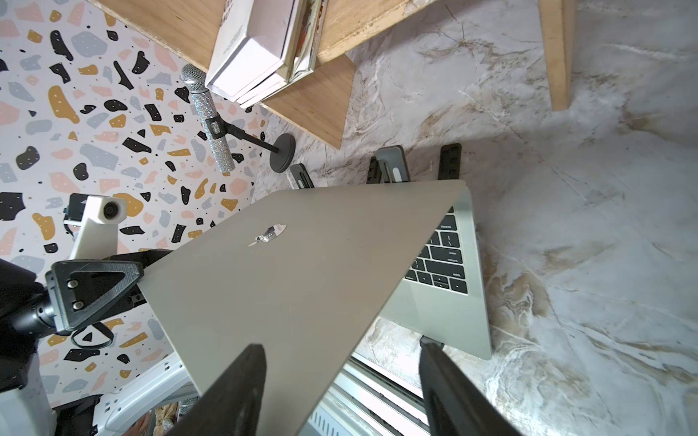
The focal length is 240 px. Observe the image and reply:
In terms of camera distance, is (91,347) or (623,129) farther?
(91,347)

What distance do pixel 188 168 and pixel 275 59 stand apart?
60.8 centimetres

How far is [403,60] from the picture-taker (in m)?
0.476

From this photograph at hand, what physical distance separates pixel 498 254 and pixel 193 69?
628mm

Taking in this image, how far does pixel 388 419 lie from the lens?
36.0 cm

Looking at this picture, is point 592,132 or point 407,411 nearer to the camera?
point 592,132

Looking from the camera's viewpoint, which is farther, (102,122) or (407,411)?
(102,122)

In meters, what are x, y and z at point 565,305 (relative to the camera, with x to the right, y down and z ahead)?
(0.234, 0.087, 0.258)

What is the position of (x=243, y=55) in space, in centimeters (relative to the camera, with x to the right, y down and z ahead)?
(-11.4, -17.0, 27.6)

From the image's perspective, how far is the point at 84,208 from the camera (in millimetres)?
263

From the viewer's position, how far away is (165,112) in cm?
69.6

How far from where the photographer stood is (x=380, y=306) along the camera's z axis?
0.394 feet

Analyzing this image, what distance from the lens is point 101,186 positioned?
61.3 cm

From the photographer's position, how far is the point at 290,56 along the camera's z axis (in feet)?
0.936

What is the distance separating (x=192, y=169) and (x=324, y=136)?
1.573 feet

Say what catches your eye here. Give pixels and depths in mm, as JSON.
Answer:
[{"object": "logo", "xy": [268, 234], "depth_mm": 248}]

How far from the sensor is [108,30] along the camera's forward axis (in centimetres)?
60.5

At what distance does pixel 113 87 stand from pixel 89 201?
21.90 inches
